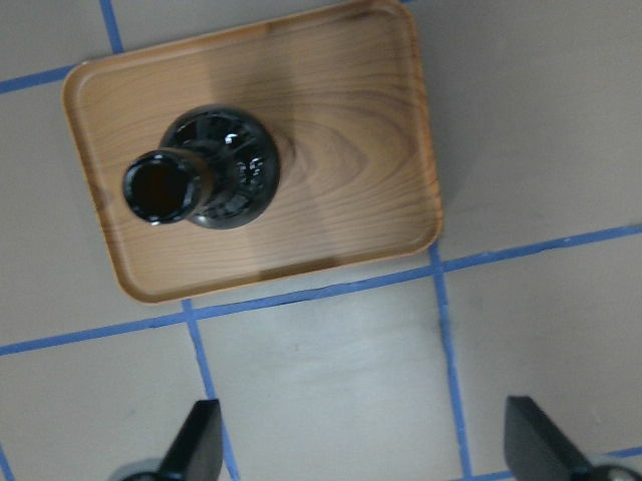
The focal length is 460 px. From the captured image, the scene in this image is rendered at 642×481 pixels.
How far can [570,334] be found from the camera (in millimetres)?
456

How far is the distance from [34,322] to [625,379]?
601mm

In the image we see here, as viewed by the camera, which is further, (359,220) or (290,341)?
(290,341)

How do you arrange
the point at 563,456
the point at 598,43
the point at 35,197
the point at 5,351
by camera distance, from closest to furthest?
the point at 563,456 < the point at 598,43 < the point at 35,197 < the point at 5,351

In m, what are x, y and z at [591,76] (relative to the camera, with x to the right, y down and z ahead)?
(0.236, -0.145, 0.411)

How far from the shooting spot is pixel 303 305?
0.459 metres

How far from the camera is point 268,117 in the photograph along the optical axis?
41.8cm

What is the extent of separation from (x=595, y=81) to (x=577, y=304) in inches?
8.16

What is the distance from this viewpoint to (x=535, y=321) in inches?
17.87

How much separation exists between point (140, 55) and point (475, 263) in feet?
1.189

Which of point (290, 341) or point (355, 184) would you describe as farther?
point (290, 341)

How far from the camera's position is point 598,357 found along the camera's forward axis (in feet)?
1.510

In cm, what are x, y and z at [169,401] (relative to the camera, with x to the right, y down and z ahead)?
(-16.3, 16.9, 48.4)

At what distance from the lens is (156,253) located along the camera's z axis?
0.448 metres

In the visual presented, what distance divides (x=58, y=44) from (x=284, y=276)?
29.5cm

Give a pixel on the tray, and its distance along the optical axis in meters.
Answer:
[351, 120], 0.417 meters

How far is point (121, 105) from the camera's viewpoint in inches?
16.61

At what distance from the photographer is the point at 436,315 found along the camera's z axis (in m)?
0.455
